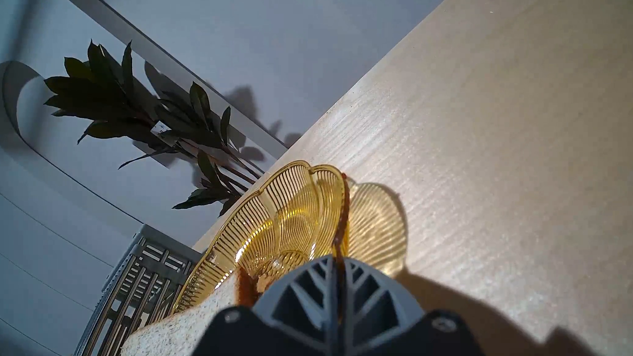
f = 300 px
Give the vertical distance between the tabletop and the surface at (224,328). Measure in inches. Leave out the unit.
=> 2.8
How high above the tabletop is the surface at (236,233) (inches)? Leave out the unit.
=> 1.4
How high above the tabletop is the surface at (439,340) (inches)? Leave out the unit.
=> 1.5
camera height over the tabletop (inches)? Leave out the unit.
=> 4.1
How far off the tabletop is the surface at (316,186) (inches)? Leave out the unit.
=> 0.9
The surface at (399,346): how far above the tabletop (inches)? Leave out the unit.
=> 1.7
